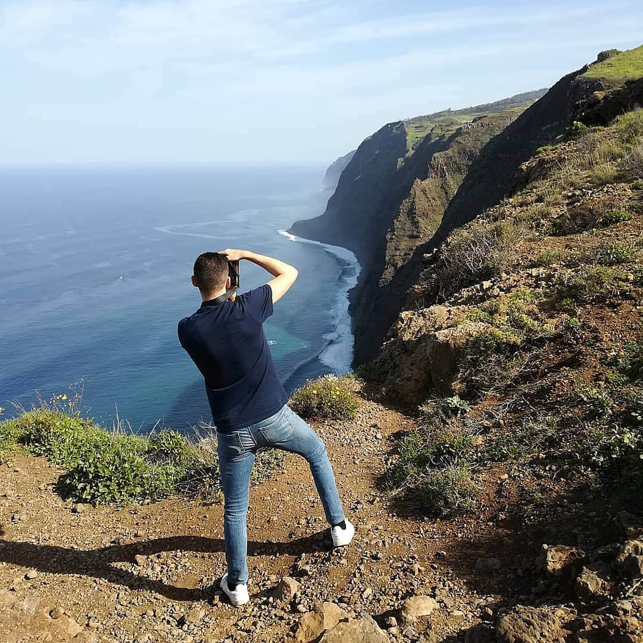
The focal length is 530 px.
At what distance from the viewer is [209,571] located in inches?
149

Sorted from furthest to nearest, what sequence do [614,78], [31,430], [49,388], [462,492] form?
[49,388] > [614,78] > [31,430] > [462,492]

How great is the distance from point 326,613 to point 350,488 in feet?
5.59

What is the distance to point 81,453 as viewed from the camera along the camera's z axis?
559 cm

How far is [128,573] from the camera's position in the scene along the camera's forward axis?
151 inches

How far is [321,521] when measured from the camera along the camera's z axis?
4152mm

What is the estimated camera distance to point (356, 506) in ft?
14.2

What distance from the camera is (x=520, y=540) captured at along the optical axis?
3.40 metres

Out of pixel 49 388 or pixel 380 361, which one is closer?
pixel 380 361

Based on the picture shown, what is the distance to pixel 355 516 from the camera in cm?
417

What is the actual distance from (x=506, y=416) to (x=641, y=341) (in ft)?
4.80

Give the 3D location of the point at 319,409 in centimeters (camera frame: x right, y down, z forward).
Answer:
(-2, 102, 606)

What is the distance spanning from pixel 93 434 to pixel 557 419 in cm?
476

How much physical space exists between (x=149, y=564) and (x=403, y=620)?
2027mm

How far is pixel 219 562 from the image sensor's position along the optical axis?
12.7 feet

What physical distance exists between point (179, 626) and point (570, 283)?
5.53 metres

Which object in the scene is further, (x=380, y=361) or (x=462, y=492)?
(x=380, y=361)

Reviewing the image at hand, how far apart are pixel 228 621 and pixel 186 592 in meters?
0.50

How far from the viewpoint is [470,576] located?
3.22 metres

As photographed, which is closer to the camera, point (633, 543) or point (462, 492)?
point (633, 543)

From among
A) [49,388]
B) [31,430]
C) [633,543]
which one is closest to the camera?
[633,543]

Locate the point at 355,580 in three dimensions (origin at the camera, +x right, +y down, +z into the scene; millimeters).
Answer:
(220, 1667, 3393)

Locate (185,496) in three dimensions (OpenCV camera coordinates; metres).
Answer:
(-1.26, 1.62, 4.90)
